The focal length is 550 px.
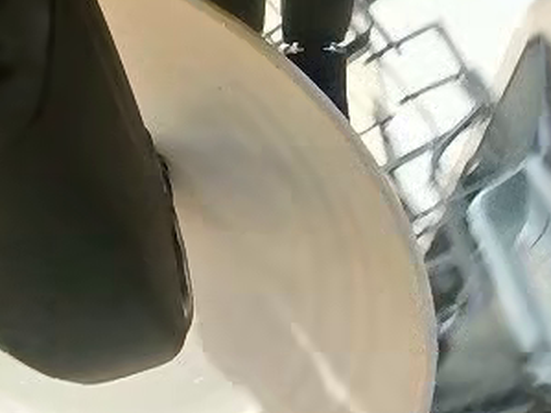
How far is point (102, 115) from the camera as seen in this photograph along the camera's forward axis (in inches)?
2.39

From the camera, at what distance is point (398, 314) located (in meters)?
0.126

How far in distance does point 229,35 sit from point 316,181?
0.038 m

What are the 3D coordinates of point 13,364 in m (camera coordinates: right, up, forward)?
(-0.085, -0.052, 0.175)

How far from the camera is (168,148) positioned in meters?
0.130

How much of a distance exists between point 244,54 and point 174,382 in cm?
11.2

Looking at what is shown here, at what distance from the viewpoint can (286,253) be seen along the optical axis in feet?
0.462

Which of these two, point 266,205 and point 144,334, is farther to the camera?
point 266,205

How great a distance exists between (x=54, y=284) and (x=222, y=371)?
0.105 metres

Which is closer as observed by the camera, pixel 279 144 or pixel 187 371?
pixel 279 144

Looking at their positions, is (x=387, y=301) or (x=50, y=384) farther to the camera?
(x=50, y=384)

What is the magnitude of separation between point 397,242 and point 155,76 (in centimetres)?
5.9

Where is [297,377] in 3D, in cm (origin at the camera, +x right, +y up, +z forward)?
(0.5, -4.5, 15.7)

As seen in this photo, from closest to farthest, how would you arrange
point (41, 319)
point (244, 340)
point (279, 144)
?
point (41, 319), point (279, 144), point (244, 340)

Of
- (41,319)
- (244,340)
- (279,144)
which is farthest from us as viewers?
(244,340)

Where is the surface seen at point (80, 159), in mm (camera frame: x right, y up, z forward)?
(-22, 5, 60)

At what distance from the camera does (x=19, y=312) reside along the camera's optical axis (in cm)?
7.2

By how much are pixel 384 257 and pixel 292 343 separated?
4.7 cm

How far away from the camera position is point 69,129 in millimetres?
57

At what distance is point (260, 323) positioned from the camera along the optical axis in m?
0.157

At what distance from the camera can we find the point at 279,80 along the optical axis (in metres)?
0.099

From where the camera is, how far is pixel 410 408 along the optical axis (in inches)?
5.16
